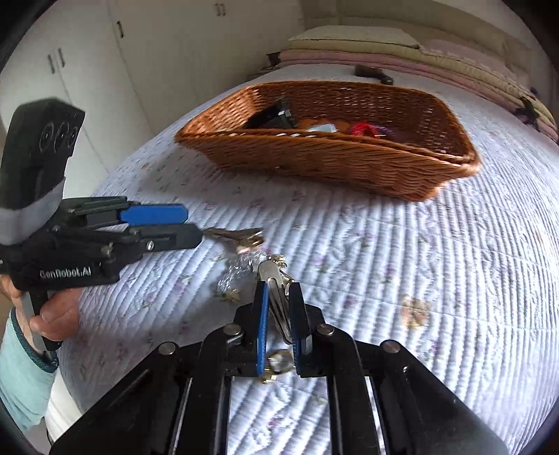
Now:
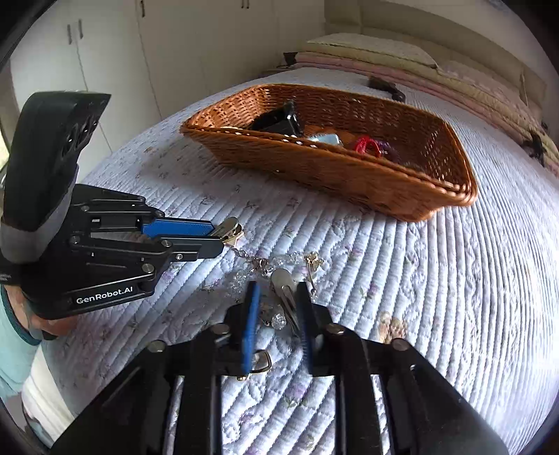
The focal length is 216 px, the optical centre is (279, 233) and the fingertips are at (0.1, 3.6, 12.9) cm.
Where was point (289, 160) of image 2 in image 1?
[287, 154]
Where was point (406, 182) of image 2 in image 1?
[407, 159]
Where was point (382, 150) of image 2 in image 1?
[379, 133]
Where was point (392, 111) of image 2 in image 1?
[383, 95]
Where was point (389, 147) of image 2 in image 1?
[385, 129]
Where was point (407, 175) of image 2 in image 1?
[407, 152]
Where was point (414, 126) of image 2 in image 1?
[407, 106]
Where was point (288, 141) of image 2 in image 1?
[283, 134]
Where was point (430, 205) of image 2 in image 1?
[435, 179]
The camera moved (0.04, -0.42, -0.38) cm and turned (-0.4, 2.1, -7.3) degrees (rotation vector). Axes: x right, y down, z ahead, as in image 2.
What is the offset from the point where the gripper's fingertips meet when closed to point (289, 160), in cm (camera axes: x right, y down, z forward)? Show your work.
Match in image 1: (287, 154)
Lens distortion: small
Corrected for the turn = (287, 154) rotated by (0.4, -2.1, 7.3) degrees = (289, 154)
Parallax in y = 154 - 160 = -6 px, too small to triangulate
Depth by eye ≈ 17.3 cm
Right of the camera ≈ 0.8 cm
Down from the camera ≈ -6.1 cm
From the fingertips = (right, down, depth) - fingertips = (0.8, -6.1, 17.3) - (0.1, 3.6, 12.9) = (0.7, -9.7, 4.4) cm
Between the fingers? no
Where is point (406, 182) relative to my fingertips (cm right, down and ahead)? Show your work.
Match in image 1: (407, 159)
Lens distortion: too large to triangulate
Depth by eye ≈ 11.6 cm
Right of the camera ≈ 8.0 cm
Down from the camera ≈ -3.2 cm
From the fingertips = (right, down, depth) - fingertips = (8.0, -3.2, 11.6) - (0.1, 3.6, 12.9) = (7.9, -6.8, -1.3) cm
Between the fingers? no
